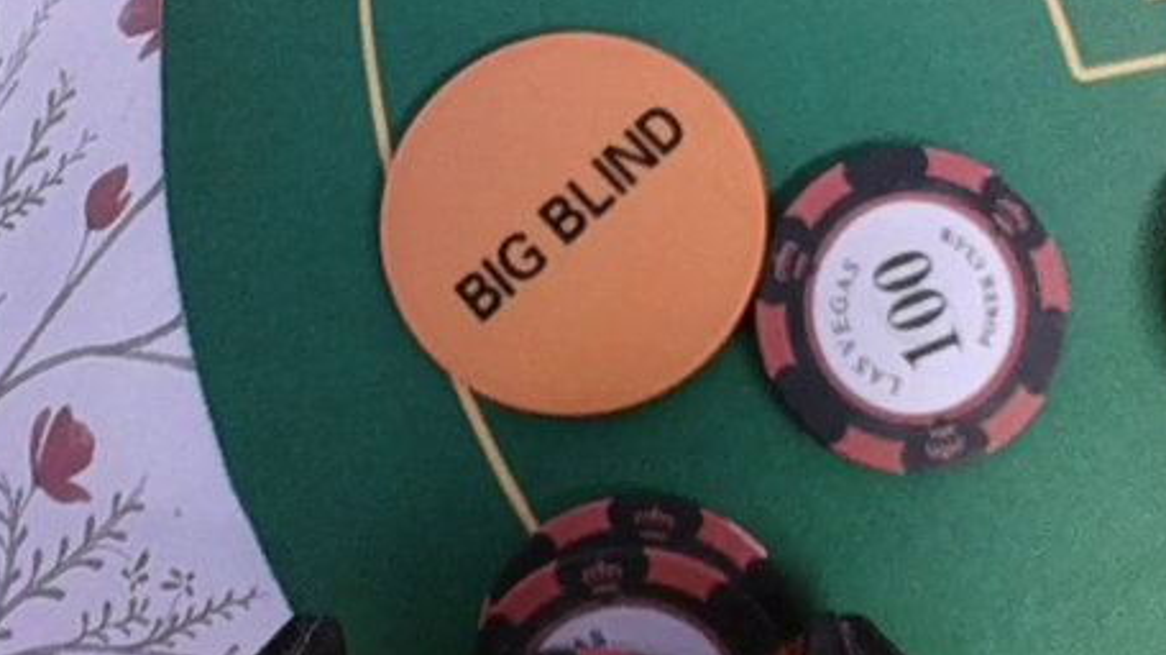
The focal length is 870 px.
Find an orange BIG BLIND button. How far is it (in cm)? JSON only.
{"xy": [576, 193], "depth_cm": 10.8}
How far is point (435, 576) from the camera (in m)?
0.105
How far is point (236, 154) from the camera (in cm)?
12.1
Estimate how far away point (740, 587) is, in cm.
9.4
